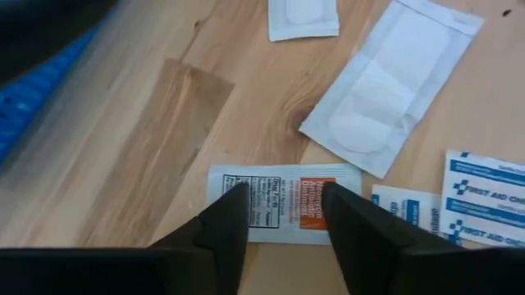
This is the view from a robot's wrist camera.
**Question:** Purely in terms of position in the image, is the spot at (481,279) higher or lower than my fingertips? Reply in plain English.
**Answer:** The spot at (481,279) is lower in the image.

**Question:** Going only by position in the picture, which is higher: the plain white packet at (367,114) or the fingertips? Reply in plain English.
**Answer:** In the picture, the plain white packet at (367,114) appears higher than the fingertips.

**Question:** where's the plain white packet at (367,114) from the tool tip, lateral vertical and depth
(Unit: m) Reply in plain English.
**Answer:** Along the gripper's own axes, the plain white packet at (367,114) is offset from the fingertips by 0.031 meters right, 0.032 meters up and 0.009 meters forward.

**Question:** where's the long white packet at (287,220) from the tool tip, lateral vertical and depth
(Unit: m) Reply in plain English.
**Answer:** Along the gripper's own axes, the long white packet at (287,220) is offset from the fingertips by 0.001 meters left, 0.005 meters down and 0.009 meters back.

